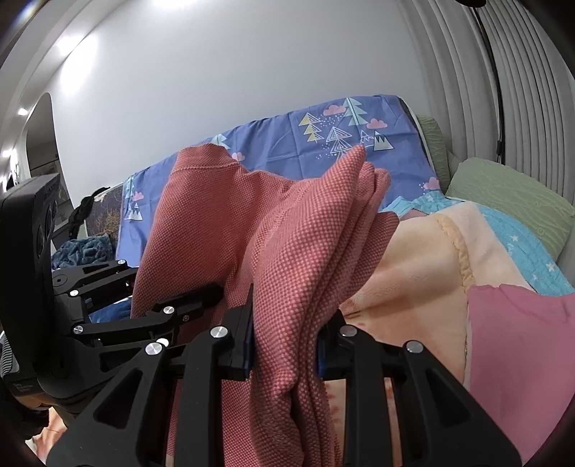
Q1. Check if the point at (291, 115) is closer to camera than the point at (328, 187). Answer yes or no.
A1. no

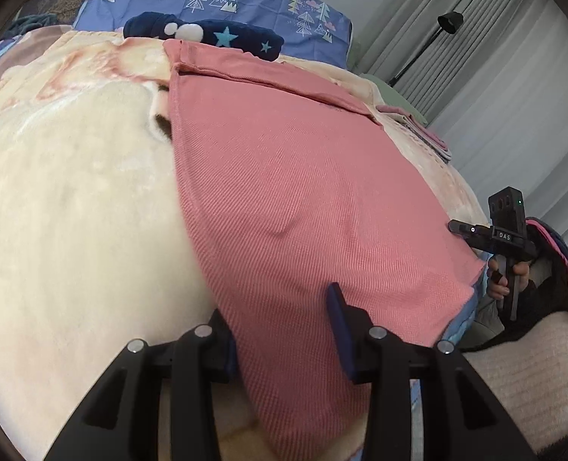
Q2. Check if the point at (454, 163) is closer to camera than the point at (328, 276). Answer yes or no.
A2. no

